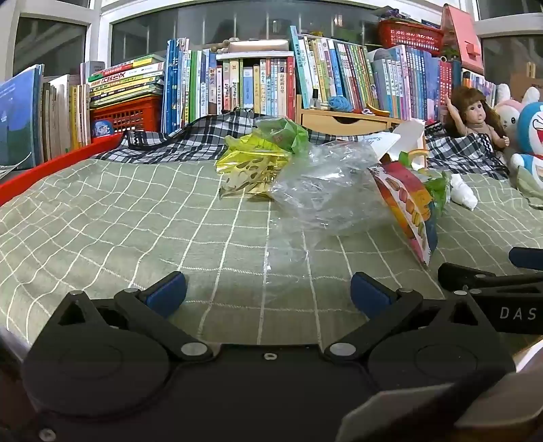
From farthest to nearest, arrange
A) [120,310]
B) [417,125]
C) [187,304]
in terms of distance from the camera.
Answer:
[417,125] > [187,304] > [120,310]

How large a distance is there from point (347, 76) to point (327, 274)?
25.31 inches

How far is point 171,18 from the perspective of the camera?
0.69 meters

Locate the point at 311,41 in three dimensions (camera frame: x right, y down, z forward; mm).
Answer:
(113, -470, 571)

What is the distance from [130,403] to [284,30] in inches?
39.05

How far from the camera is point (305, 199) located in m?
0.22

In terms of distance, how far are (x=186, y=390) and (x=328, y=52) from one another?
2.444 ft

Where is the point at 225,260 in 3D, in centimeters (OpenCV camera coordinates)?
(-3.1, 3.2, 17.4)

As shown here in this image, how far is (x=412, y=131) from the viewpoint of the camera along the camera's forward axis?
0.37 m

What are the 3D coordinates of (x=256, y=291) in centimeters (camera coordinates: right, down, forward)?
(-0.8, 4.6, 14.8)

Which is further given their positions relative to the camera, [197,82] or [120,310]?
[197,82]

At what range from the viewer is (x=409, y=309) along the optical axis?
7.2 centimetres

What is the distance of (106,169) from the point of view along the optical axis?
0.36 meters

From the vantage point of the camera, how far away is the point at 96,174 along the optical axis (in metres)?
0.32

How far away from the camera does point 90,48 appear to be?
618 mm

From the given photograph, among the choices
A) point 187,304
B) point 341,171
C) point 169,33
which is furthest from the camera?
point 169,33

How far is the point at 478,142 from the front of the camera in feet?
1.54

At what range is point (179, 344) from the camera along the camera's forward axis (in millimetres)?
59

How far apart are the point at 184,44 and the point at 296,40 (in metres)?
0.29

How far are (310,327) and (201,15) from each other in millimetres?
1023

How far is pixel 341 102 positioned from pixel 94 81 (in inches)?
27.78

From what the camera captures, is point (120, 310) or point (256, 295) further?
point (256, 295)
